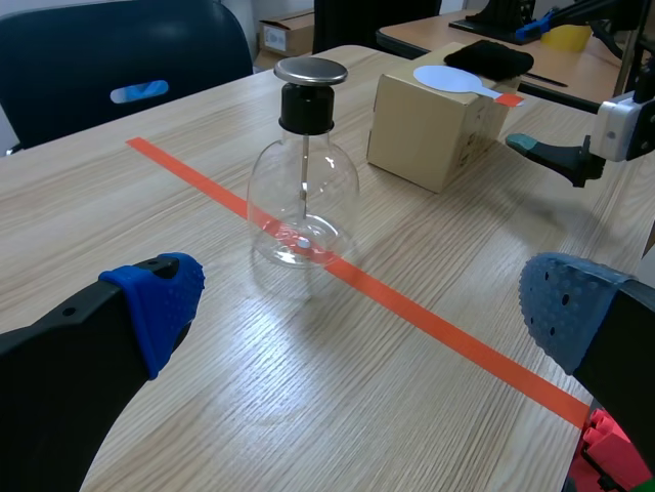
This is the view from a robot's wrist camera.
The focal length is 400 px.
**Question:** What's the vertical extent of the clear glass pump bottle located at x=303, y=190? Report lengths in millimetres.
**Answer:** 156 millimetres

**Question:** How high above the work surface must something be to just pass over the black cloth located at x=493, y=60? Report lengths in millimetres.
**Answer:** 127 millimetres

